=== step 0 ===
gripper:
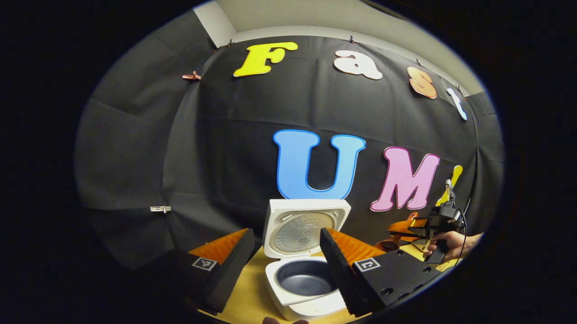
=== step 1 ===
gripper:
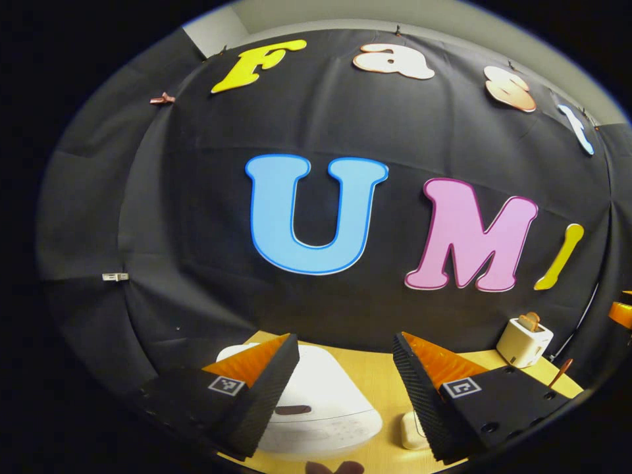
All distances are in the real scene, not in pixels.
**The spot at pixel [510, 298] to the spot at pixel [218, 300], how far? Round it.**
Roughly 92 centimeters.

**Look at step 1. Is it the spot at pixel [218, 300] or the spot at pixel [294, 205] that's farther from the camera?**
The spot at pixel [218, 300] is farther.

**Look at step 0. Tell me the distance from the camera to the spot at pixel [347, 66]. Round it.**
46 centimeters from the camera.

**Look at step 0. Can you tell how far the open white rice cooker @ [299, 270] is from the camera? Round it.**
Estimated at 36 centimeters.

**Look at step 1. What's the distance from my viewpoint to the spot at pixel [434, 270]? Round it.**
I'd estimate 44 centimeters.

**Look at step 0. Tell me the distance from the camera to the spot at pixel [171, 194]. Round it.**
Around 48 centimeters.

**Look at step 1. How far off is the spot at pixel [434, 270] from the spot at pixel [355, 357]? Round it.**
Close to 42 centimeters.

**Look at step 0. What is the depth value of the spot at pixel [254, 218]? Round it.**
It's 58 centimeters away.

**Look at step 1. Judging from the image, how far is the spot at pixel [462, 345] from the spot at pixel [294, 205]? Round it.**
Best guess: 71 centimeters.

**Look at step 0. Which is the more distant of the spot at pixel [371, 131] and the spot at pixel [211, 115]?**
That's the spot at pixel [211, 115].

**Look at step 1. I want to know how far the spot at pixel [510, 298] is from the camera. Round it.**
40 centimeters from the camera.

